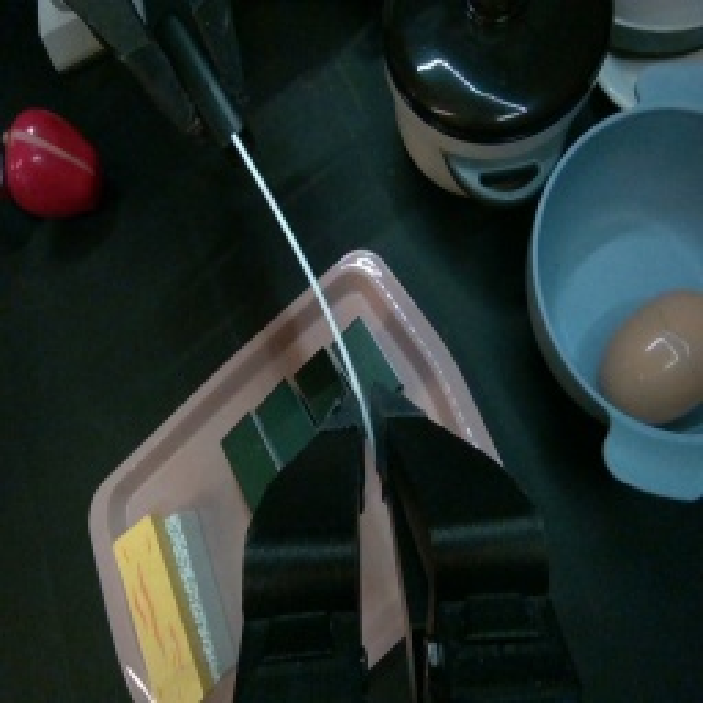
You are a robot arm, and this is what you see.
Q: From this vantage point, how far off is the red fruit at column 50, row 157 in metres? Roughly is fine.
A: 0.30 m
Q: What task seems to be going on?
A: The gripper seems to be handling a thin, light-coloured rod over a pink tray.
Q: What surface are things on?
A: A dark, black-looking tabletop
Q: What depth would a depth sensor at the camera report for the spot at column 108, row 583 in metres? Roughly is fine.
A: 0.26 m
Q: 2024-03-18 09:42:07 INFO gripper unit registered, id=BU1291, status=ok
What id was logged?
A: BU1291
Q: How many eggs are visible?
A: There is one egg.
